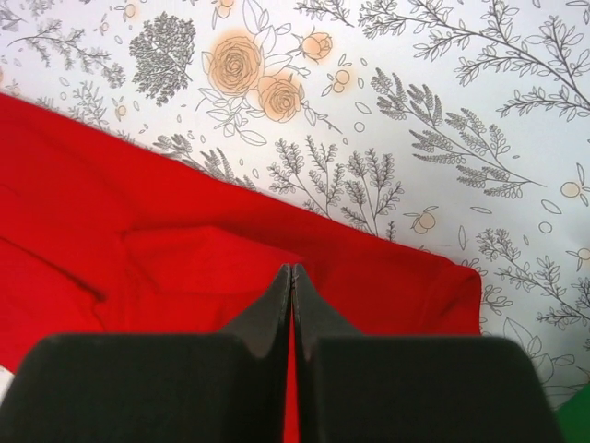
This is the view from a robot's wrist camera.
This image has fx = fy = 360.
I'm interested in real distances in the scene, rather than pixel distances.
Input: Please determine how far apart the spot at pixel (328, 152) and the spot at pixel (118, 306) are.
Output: Around 19.9 cm, point to point.
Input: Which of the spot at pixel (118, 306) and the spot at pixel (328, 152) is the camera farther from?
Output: Farther: the spot at pixel (118, 306)
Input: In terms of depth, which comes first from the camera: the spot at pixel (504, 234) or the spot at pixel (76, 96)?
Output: The nearer one is the spot at pixel (504, 234).
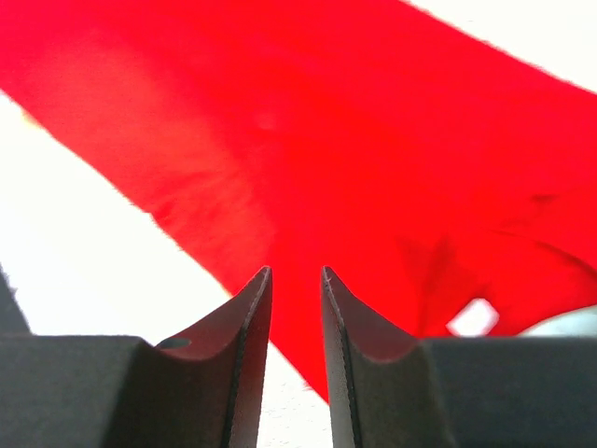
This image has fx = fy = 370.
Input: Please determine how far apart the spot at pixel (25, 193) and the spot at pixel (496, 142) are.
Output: Around 43.4 cm, point to point.
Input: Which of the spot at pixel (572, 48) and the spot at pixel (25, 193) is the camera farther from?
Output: Farther: the spot at pixel (25, 193)
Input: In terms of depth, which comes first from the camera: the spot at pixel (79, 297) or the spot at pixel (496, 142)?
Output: The nearer one is the spot at pixel (496, 142).
